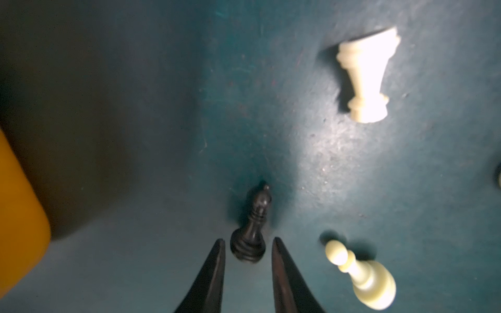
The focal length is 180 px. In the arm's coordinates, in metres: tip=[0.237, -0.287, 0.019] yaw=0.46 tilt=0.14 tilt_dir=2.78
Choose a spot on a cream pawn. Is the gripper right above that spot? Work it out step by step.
Cream pawn: at (360, 277)
Going straight down, the gripper lands at: (248, 251)
Offset right in the image: about 0.059 m
Offset up in the image: about -0.009 m
Image right, in the arm's axes = (cos(yaw), sin(yaw)) = (cos(0.46), sin(0.46)) = (0.896, 0.444)
Image up, in the arm's axes = (-sin(yaw), cos(yaw)) = (-0.444, 0.896)
Move = offset right * image right + offset up * image up = 0.059 * (0.896, 0.444) + (-0.009) * (-0.444, 0.896) = (0.057, 0.018) m
Goal = tip + move = (0.237, -0.287) + (0.057, 0.018) = (0.294, -0.269) m
Distance to move = sqrt(0.057^2 + 0.018^2) = 0.060 m
Lined up (within 0.02 m)? 0.060 >= 0.02, so no
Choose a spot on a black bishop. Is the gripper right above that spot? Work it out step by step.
Black bishop: at (257, 209)
Going straight down, the gripper lands at: (248, 251)
Offset right in the image: about 0.004 m
Offset up in the image: about 0.025 m
Image right, in the arm's axes = (cos(yaw), sin(yaw)) = (cos(0.46), sin(0.46)) = (0.896, 0.444)
Image up, in the arm's axes = (-sin(yaw), cos(yaw)) = (-0.444, 0.896)
Move = offset right * image right + offset up * image up = 0.004 * (0.896, 0.444) + 0.025 * (-0.444, 0.896) = (-0.008, 0.024) m
Goal = tip + move = (0.237, -0.287) + (-0.008, 0.024) = (0.229, -0.263) m
Distance to move = sqrt((-0.008)^2 + 0.024^2) = 0.025 m
Lined up (within 0.02 m)? 0.025 >= 0.02, so no
